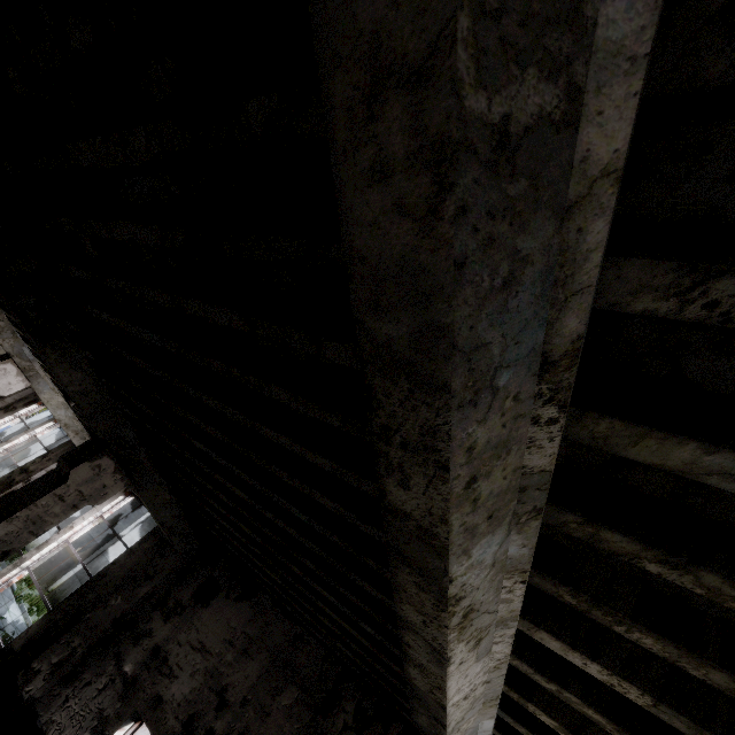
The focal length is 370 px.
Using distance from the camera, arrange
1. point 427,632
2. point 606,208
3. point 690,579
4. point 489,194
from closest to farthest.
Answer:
point 489,194 → point 606,208 → point 690,579 → point 427,632

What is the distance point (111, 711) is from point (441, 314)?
28.0 ft

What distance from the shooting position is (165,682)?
6.00 m

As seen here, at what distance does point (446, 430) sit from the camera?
0.92 metres

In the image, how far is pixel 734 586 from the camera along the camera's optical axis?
126 cm

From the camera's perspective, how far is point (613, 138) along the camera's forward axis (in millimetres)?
718

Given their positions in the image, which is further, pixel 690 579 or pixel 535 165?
pixel 690 579

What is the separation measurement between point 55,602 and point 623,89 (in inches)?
1010

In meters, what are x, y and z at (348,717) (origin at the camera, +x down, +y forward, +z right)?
(5.14, 5.40, -0.28)

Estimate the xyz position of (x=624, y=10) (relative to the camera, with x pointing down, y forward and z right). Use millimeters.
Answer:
(-599, 617, 431)

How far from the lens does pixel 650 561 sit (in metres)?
1.41

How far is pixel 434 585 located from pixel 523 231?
1.25 m

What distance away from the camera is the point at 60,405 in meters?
10.2

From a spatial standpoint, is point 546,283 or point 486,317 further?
point 546,283

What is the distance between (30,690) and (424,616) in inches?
325

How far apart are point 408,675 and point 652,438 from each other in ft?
6.38

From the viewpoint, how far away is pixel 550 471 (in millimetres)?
1231

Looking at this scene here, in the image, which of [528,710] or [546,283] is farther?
[528,710]

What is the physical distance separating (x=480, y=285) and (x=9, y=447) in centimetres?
1648

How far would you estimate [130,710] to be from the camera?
18.9 ft

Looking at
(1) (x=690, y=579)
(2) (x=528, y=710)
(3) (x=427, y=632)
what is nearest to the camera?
(1) (x=690, y=579)

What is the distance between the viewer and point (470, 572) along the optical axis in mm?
1356

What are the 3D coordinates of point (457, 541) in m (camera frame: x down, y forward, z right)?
(0.56, 1.19, 0.29)
